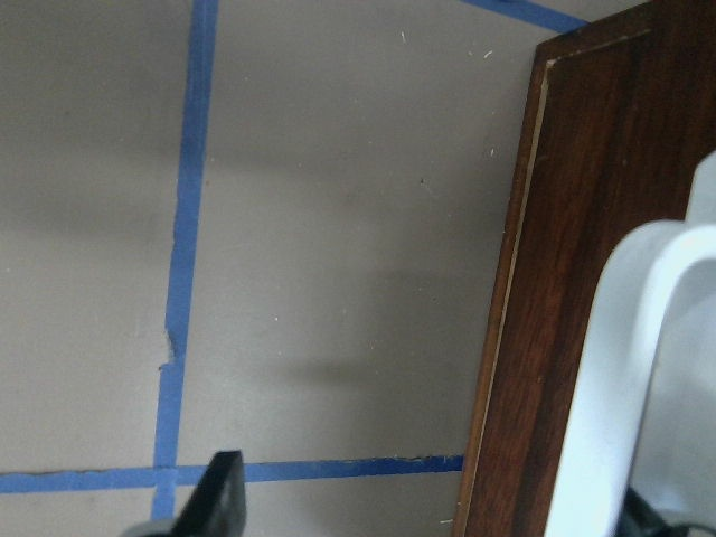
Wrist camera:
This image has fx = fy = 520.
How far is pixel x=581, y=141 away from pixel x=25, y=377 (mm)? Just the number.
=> 259
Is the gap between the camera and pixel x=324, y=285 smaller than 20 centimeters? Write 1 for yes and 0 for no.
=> 0
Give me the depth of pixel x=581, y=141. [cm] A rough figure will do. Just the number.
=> 23
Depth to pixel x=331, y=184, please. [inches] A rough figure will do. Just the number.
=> 10
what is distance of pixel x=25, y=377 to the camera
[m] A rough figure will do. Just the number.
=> 0.21
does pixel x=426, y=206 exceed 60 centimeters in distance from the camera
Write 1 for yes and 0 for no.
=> 0
